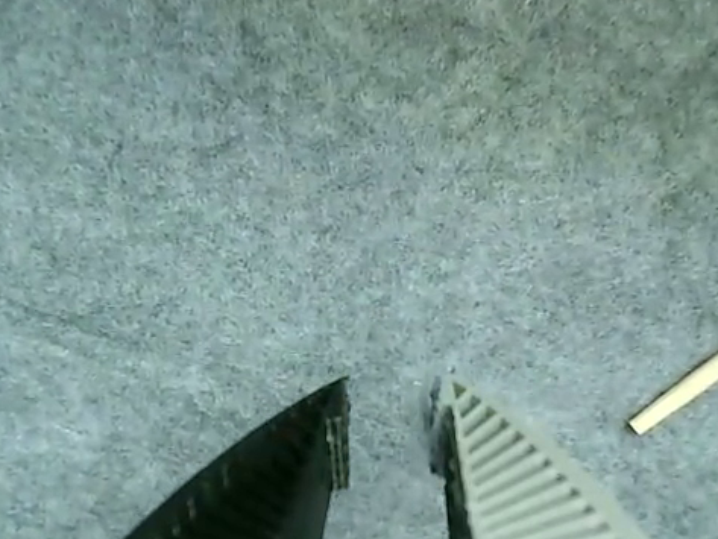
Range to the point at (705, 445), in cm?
18.3 cm

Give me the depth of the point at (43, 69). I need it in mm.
164 mm

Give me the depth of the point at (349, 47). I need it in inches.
6.4 in

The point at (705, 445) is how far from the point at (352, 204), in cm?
11.6 cm

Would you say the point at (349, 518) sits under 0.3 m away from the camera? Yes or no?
Yes

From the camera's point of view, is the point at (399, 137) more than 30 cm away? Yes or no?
No

